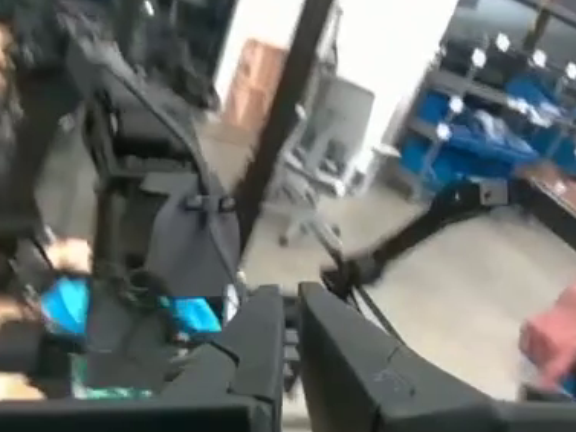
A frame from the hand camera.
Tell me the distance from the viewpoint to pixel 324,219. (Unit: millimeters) ~3814mm
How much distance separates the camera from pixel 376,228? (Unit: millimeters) ~4061mm
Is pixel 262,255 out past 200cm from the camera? yes
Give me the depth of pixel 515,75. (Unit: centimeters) ~501.5cm
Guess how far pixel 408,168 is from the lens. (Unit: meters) ~5.027m
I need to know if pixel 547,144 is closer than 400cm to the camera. no
